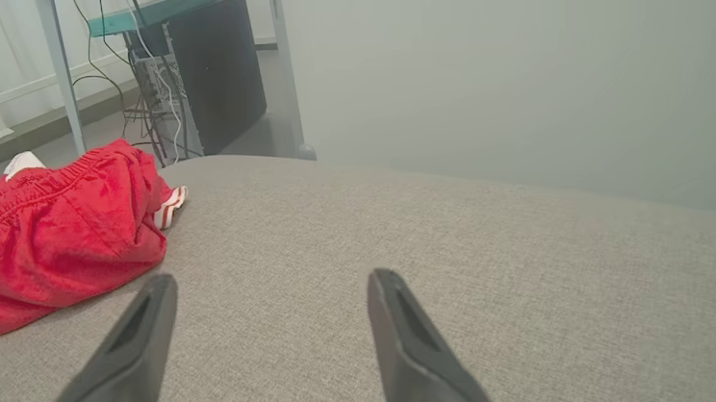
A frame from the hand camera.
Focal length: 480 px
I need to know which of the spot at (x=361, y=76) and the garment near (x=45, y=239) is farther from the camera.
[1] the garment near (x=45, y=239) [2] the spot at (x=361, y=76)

2

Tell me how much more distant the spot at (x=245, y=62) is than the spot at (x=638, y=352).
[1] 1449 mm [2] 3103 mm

1

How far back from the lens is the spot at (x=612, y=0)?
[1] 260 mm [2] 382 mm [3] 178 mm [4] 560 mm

4

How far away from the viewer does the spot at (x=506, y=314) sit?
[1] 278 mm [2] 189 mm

1

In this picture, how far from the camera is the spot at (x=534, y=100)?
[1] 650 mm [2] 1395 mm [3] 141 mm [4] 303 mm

1

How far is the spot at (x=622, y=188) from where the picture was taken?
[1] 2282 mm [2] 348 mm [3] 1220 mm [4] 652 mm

4

